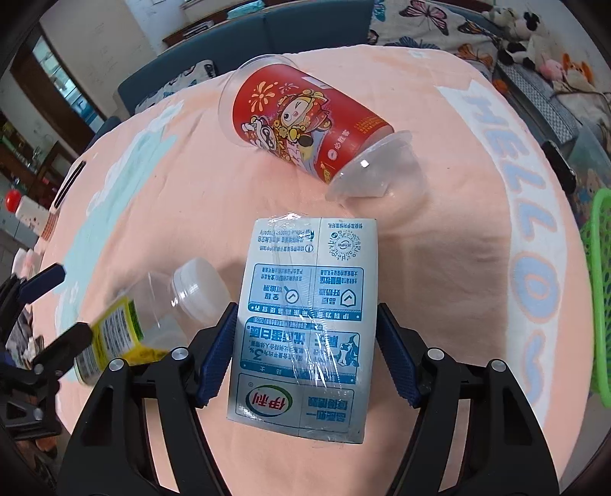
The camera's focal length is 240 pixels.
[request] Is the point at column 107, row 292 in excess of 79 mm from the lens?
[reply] yes
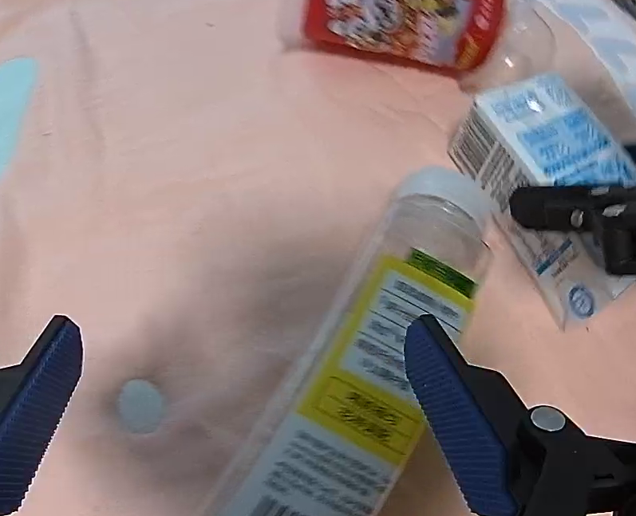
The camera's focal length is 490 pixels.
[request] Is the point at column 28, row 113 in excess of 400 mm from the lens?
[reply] no
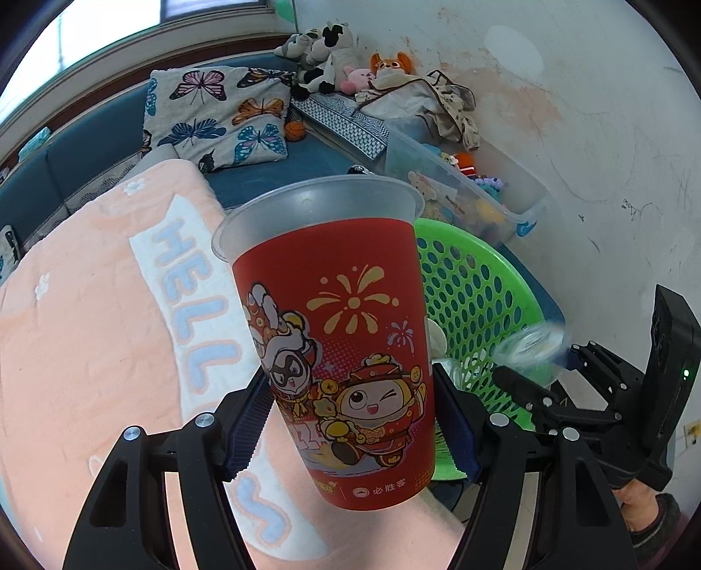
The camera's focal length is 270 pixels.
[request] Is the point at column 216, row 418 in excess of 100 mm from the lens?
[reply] no
